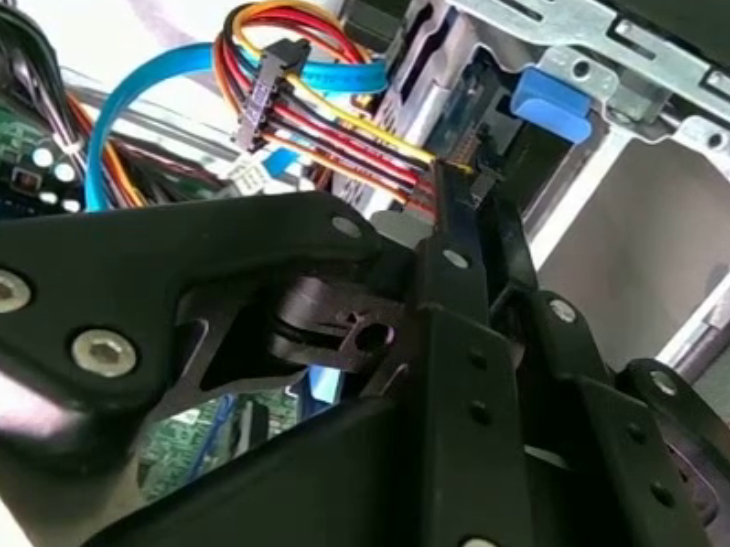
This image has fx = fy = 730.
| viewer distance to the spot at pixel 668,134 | 6.0 in |
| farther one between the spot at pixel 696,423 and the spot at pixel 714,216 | the spot at pixel 714,216 |
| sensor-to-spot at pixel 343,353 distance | 4.6 in |
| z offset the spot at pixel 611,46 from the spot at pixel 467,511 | 2.4 in |
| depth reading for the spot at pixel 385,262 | 4.6 in |
